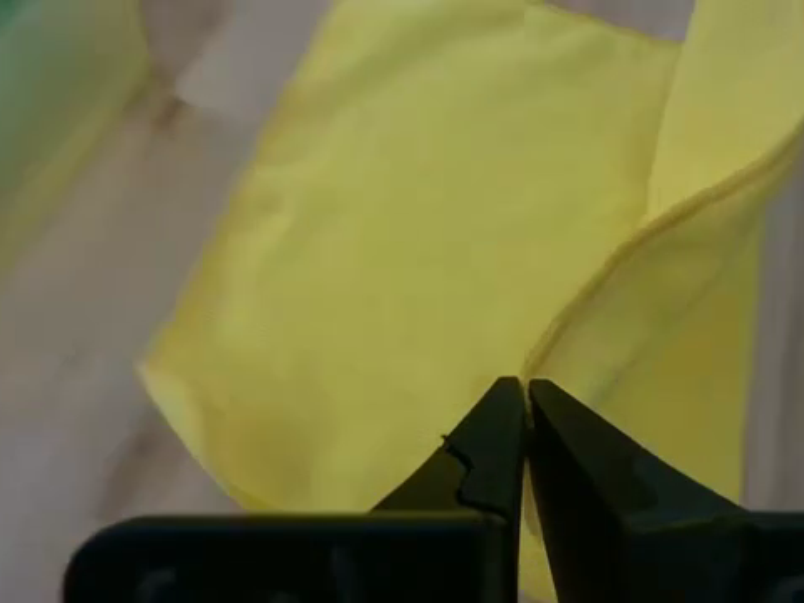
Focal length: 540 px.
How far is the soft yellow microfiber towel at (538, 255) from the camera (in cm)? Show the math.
Actual span ≈ 25.1 cm
Endpoints: (205, 255), (756, 255)
Span in pixels = 756 - 205 = 551 px
Depth = focal length * actual span / span in pixels = 540 * 25.1 / 551 = 24.6 cm
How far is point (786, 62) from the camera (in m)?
0.21
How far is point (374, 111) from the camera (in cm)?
26.5
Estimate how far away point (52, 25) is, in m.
0.25
